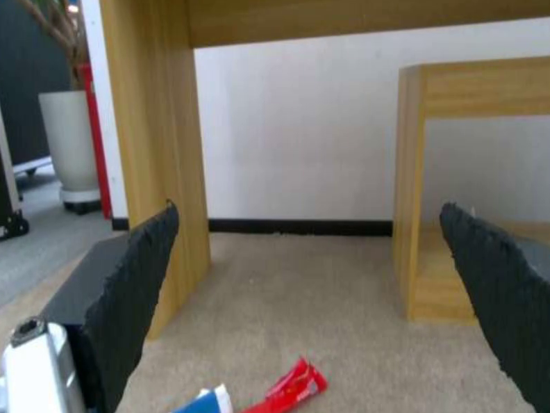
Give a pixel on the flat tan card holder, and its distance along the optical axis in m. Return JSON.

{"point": null, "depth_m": null}

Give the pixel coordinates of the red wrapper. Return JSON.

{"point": [276, 404]}

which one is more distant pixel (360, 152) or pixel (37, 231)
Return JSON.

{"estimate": "pixel (37, 231)"}

